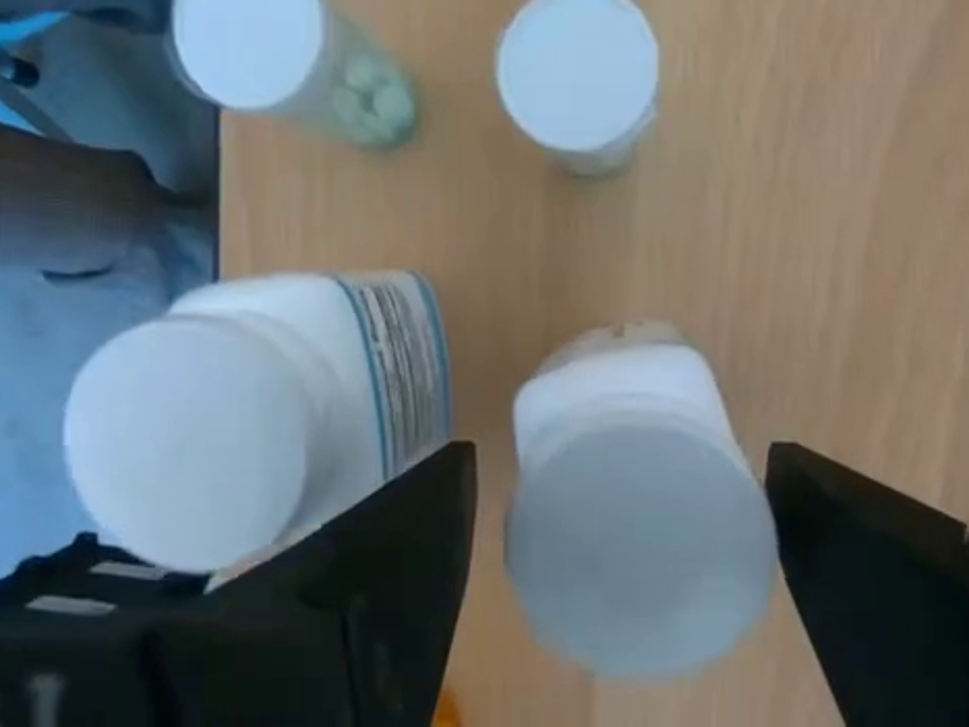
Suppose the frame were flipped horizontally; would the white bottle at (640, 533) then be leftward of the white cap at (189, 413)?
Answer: Yes.
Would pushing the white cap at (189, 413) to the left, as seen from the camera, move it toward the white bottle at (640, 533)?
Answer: No.
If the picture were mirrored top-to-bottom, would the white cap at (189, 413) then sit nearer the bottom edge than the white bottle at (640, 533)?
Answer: Yes.
